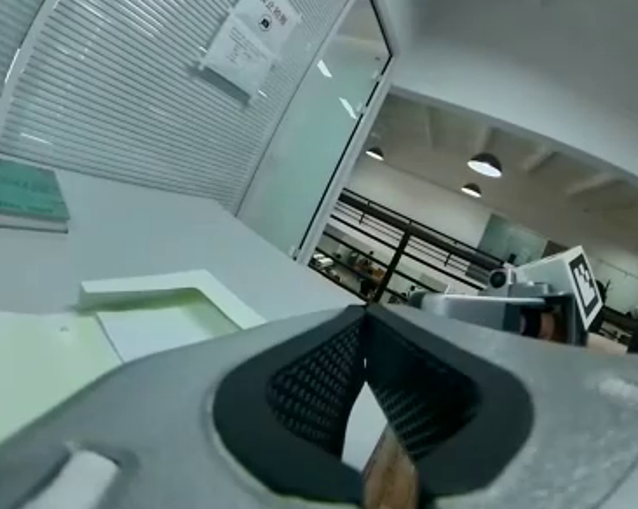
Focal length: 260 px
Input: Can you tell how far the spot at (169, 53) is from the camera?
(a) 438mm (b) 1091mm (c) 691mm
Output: c
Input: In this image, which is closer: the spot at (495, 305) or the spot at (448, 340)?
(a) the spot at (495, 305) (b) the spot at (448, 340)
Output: b
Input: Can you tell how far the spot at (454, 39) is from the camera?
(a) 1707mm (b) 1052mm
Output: a
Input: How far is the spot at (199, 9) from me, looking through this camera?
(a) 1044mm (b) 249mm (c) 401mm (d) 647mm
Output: d
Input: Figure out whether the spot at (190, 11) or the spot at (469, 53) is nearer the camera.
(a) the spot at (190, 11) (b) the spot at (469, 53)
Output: a
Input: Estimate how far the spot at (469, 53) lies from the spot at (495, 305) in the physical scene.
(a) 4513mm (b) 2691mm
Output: b
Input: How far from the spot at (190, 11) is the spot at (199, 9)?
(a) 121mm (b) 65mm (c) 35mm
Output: c
